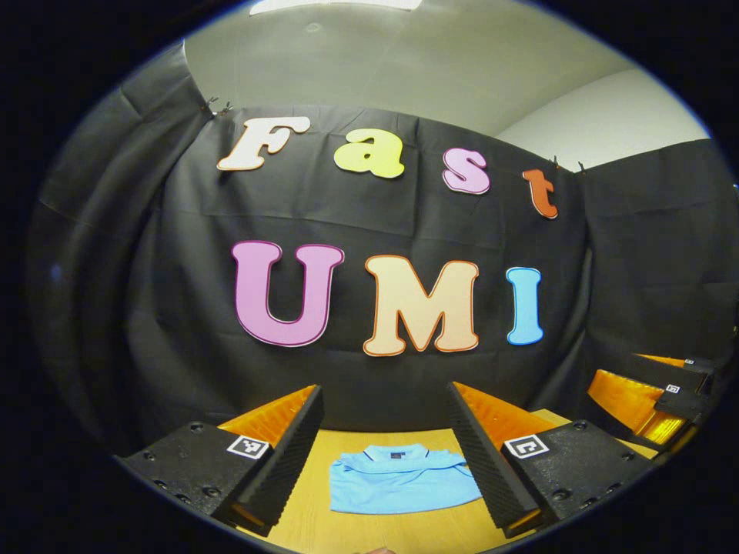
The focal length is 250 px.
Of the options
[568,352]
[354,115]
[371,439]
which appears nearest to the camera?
[371,439]

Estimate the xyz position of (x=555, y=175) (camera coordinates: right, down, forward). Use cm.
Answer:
(78.2, -50.3, 74.4)

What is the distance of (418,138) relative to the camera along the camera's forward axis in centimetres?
74.8

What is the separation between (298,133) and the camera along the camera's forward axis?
2.338 ft

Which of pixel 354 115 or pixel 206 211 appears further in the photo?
pixel 354 115

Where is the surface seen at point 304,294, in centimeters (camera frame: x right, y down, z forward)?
(-16.4, 4.9, 60.0)

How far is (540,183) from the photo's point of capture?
2.341ft

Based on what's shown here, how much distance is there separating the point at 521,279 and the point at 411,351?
403mm

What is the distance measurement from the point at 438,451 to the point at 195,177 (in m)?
1.217

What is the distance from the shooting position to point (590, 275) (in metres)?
0.618

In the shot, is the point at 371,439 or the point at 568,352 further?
the point at 568,352

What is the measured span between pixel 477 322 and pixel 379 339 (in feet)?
0.901

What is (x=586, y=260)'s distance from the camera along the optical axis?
638 mm

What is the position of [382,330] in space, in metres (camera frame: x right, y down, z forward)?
(0.031, 0.151, 0.599)

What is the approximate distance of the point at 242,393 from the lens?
0.575 metres

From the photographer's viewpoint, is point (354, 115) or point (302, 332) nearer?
point (302, 332)

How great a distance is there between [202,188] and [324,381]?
0.780 meters

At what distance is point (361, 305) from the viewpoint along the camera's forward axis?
0.607m

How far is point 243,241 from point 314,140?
452 millimetres

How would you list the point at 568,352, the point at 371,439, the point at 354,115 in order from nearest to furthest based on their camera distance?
the point at 371,439
the point at 568,352
the point at 354,115

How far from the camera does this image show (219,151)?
0.672 m

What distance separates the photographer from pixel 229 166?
2.191ft

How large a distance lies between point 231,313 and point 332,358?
12.02 inches
